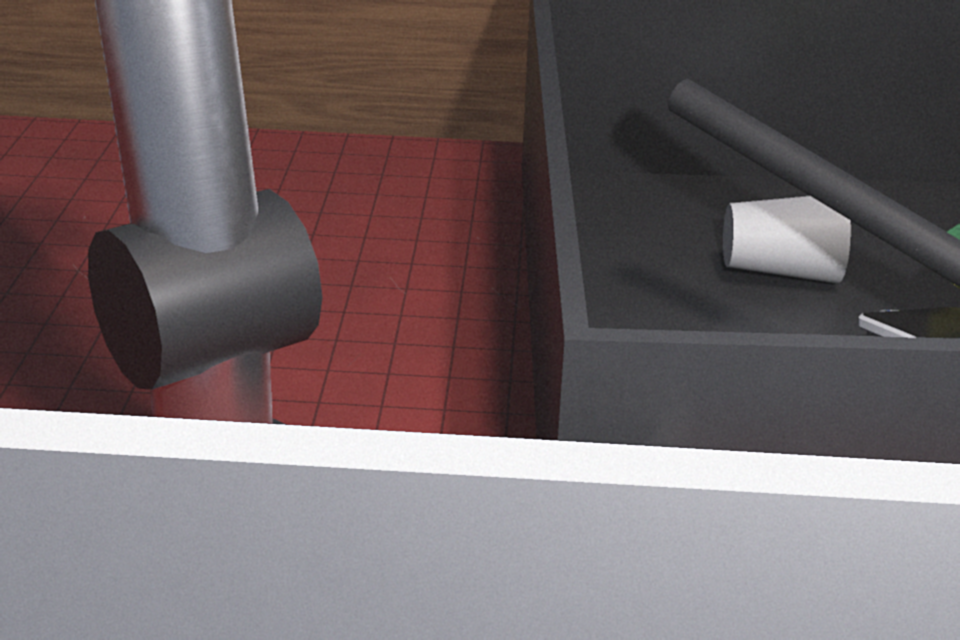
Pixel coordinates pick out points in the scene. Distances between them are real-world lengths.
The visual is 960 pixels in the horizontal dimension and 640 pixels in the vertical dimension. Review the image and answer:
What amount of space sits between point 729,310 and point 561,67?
0.287m

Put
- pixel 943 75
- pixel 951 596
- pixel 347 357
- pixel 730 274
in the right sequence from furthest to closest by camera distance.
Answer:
pixel 943 75 > pixel 730 274 > pixel 347 357 > pixel 951 596

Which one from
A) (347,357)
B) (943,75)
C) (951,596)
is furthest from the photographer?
(943,75)

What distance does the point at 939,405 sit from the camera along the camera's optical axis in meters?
0.769

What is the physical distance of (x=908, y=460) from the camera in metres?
0.785

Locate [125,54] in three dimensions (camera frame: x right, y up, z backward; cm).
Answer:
(-17.3, 13.0, -76.2)

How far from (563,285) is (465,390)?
24.6cm

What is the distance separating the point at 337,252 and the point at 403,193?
122 mm

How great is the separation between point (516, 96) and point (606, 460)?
1067mm

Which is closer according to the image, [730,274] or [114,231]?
[114,231]

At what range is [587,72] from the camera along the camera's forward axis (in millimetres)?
1303

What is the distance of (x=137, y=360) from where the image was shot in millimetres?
814

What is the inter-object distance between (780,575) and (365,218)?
2.717 ft

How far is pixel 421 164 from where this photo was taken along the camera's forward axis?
1.356m

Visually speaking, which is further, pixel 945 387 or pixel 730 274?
pixel 730 274

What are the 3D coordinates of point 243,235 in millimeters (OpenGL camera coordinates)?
(-122, 44, -807)

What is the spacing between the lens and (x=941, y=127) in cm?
132.6

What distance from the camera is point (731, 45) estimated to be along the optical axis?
129.1cm

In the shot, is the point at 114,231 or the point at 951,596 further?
the point at 114,231

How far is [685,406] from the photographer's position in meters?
0.769

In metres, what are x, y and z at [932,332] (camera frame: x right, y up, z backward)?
(0.267, -0.007, -0.922)

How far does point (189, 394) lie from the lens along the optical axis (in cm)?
83.1

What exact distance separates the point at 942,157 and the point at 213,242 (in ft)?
2.520
